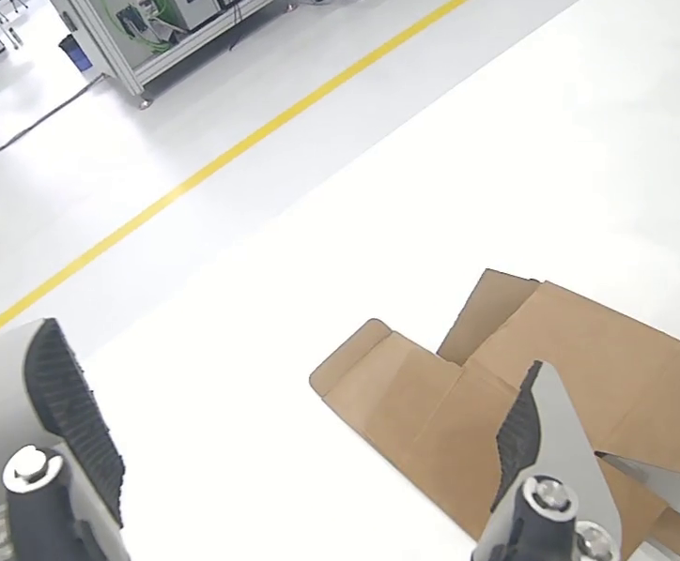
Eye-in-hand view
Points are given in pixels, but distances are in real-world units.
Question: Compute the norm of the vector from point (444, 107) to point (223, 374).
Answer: About 15.1 inches.

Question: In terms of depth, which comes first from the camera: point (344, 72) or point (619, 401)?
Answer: Point (619, 401).

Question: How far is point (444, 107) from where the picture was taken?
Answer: About 21.2 inches.

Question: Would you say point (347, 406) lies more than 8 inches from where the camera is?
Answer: Yes.

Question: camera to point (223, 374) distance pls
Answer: About 15.0 inches.

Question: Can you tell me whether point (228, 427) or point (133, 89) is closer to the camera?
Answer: Point (228, 427).

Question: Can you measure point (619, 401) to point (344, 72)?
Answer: About 87.2 inches.

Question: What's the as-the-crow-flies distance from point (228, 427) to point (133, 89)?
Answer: About 111.6 inches.

